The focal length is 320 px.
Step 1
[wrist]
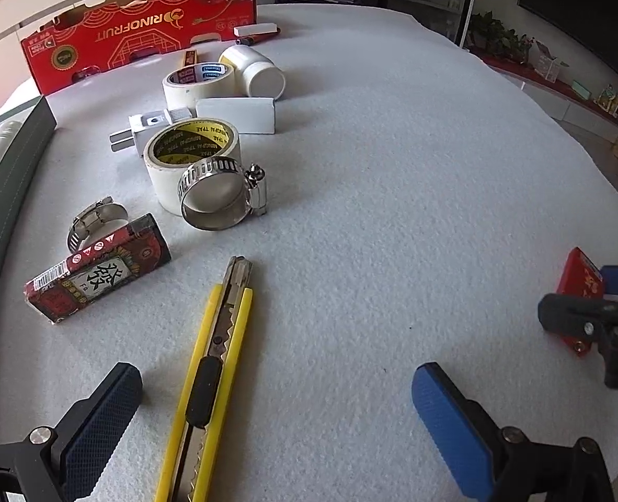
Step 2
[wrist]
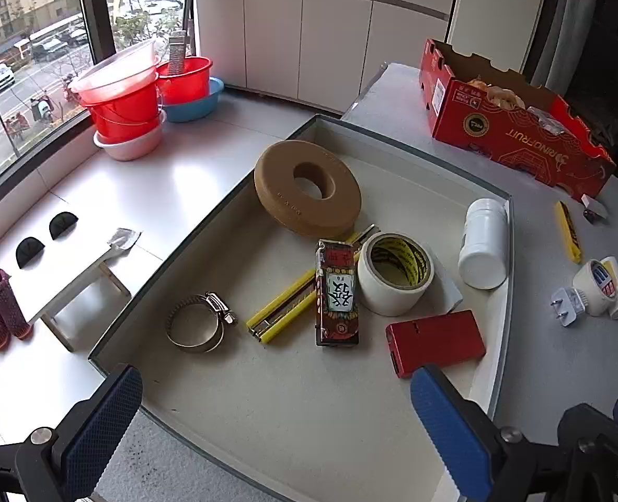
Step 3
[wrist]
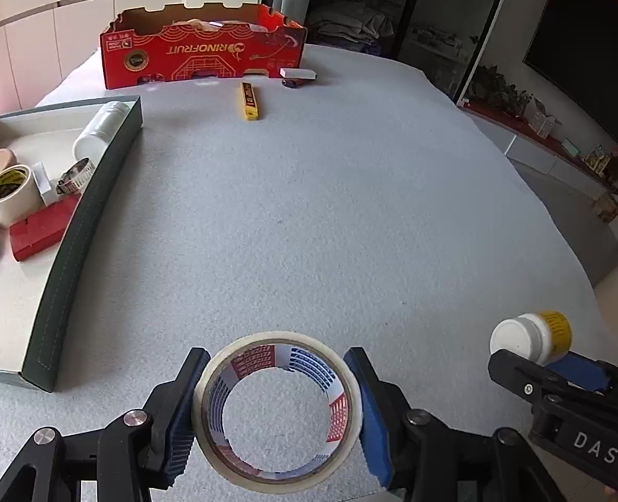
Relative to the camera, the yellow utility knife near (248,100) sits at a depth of 13.9 in.
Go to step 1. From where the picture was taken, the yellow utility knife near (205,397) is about 3.7 in away.
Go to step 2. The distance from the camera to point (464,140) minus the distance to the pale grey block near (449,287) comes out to 6.6 in.
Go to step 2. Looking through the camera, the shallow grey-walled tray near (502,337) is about 6.8 in away.
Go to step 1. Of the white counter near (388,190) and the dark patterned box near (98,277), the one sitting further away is the white counter.
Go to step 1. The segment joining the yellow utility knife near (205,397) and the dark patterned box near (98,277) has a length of 2.7 in.
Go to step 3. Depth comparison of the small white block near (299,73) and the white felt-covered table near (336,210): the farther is the small white block.
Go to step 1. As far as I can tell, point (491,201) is 7.2 in from the camera.
